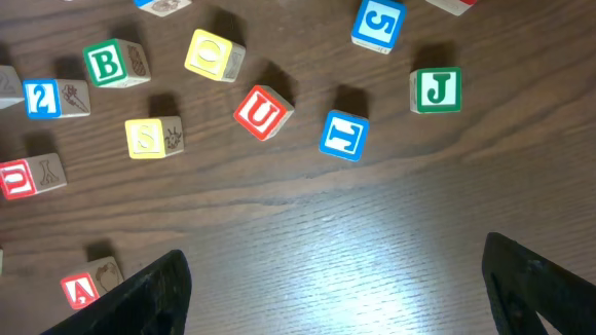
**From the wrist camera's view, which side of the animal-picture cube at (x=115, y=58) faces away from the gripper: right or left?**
Left

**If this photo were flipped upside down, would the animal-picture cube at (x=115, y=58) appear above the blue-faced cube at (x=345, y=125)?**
No

